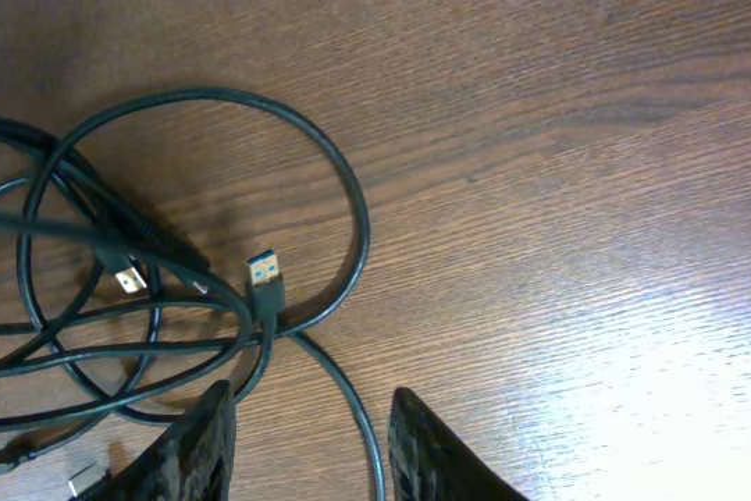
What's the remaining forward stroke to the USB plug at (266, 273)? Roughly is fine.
I'd say 13 cm.
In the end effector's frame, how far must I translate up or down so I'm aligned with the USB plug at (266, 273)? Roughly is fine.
It's 3 cm down in the gripper's frame.
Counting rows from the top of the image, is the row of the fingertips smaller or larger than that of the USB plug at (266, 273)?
The row number is larger for the fingertips.
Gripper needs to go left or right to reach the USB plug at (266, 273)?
The answer is left.
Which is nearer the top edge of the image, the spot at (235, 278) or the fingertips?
The spot at (235, 278) is closer to the top edge than the fingertips.
